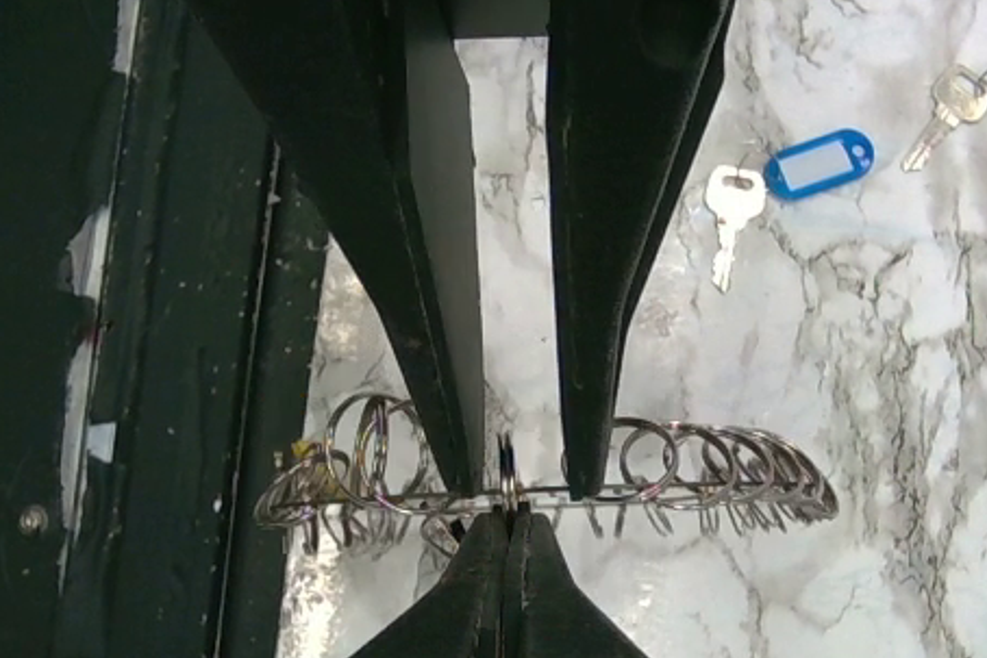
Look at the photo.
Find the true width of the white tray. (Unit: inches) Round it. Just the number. Not in the image
What length does the blue tag have in inches? Round it. Just the number. 2
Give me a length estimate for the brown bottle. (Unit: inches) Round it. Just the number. No brown bottle visible
